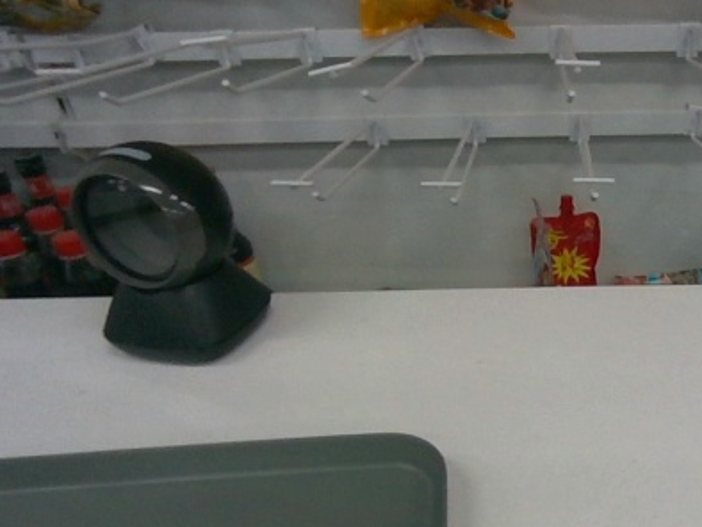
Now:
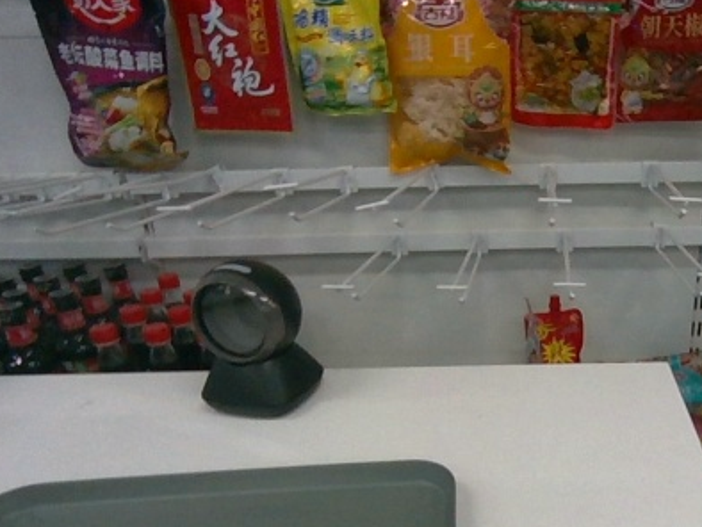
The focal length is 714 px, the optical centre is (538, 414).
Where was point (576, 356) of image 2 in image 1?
[591, 270]
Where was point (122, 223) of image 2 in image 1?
[31, 103]
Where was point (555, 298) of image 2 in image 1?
[566, 199]
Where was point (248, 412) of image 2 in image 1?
[166, 356]
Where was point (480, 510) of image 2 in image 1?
[481, 506]
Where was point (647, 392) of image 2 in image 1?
[701, 329]
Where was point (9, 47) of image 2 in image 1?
out of view
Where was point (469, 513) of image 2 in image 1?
[466, 511]
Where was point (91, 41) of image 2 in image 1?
out of view
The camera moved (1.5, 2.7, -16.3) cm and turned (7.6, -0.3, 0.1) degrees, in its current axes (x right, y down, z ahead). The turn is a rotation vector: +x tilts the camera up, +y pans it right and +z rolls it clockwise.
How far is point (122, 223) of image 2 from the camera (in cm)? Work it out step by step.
Match in image 1: (31, 103)
Lens distortion: small
With the camera's turn undone = (31, 103) rotated by (-7.6, 0.3, -0.1) degrees = (59, 212)
Shift in x = 59 − 122 = -63 px
Pixels from centre = 59 − 538 = -479 px
Depth = (focal length × move right − pixels from centre × move ahead) / shift = (714 × 1.5 − (-479) × (-16.3)) / (-63) = (1071 − 7807.7) / (-63) = -6736.7 / (-63) = 106.9 cm
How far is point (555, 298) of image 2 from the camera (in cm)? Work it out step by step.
Match in image 1: (566, 199)
Lens distortion: small
With the camera's turn undone = (566, 199) rotated by (-7.6, 0.3, -0.1) degrees = (569, 299)
Shift in x = 569 − 555 = 14 px
Pixels from centre = 569 − 538 = 31 px
Depth = (focal length × move right − pixels from centre × move ahead) / shift = (714 × 1.5 − 31 × (-16.3)) / 14 = (1071 − (-505.3)) / 14 = 1576.3 / 14 = 112.6 cm
